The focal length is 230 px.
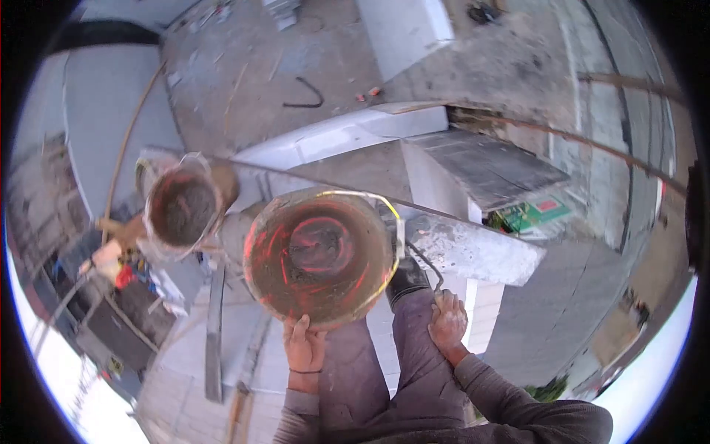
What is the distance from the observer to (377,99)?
7.695 ft

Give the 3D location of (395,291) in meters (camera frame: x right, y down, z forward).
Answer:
(0.124, 0.234, 0.702)

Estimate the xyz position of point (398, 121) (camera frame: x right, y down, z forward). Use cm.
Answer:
(15.7, -37.4, 80.4)

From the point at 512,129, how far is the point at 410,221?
55.1 cm

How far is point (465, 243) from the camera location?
3.322 ft

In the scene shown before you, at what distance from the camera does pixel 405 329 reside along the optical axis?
572 millimetres

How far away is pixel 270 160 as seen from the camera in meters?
0.860

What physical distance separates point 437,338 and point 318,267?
366 millimetres

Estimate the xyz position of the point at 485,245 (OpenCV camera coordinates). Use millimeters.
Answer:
(655, 134, 1029)

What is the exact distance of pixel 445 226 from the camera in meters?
0.964

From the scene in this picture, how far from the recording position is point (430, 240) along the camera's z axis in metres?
1.010

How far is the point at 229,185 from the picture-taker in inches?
29.28

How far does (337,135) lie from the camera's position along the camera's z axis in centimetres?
83.0

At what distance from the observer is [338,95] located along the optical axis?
7.470ft
